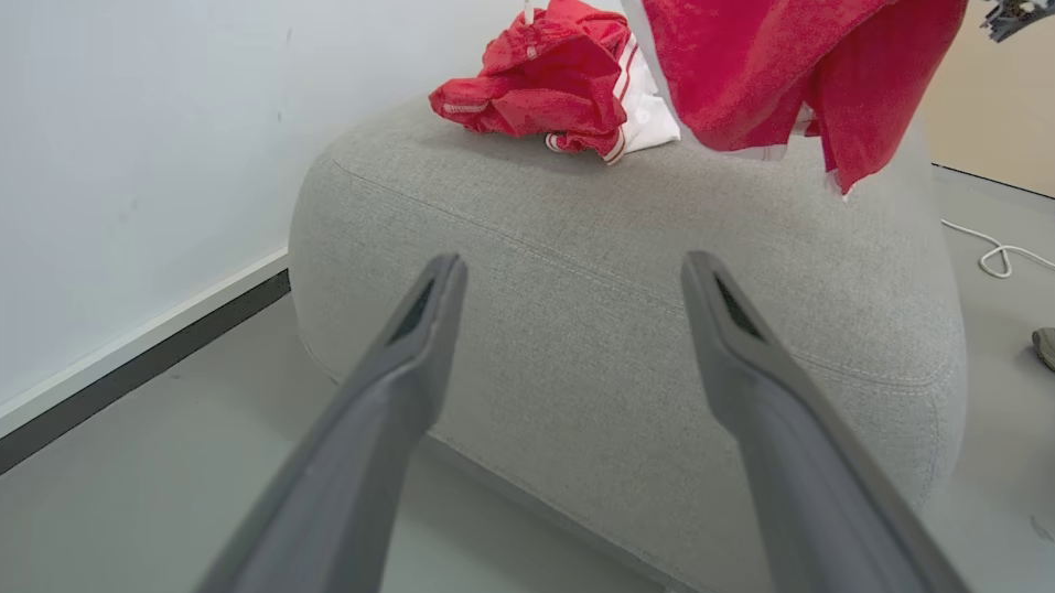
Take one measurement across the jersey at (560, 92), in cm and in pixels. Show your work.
Physical size ≈ 12.5 cm
Endpoints: (547, 146), (582, 1)
Size in pixels = sqrt((582 - 547)^2 + (146 - 1)^2) = 149 px
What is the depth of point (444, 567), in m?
0.490
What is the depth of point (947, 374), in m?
0.337
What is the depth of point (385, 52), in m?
0.769
